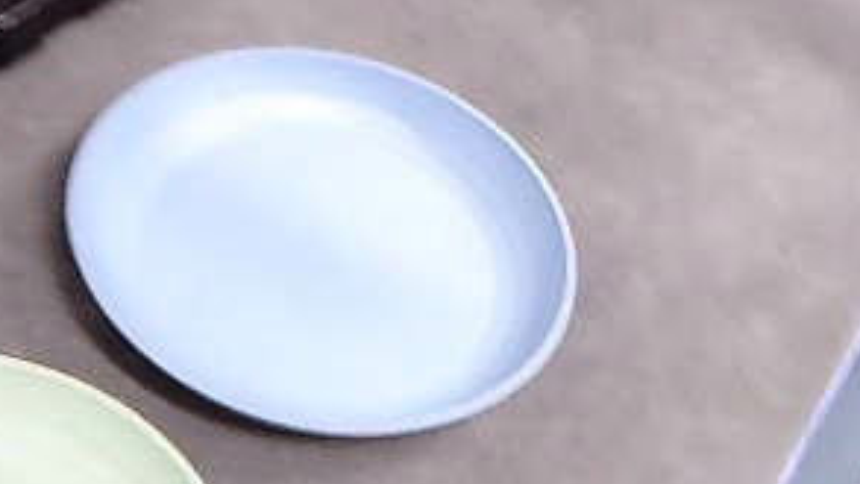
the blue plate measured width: 20.4 cm.
